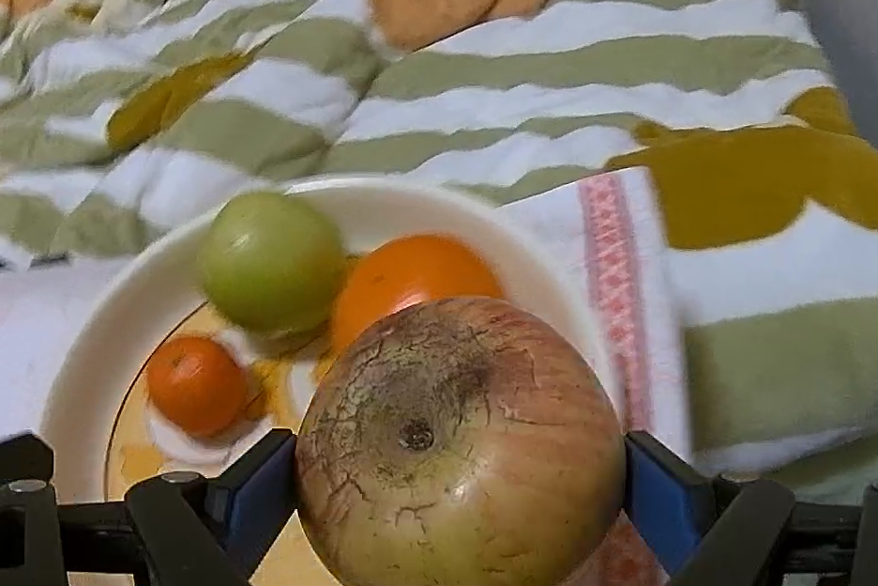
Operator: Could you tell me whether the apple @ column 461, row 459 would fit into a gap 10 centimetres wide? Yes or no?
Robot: yes
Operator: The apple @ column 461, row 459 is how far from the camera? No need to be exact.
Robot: That's 4 inches.
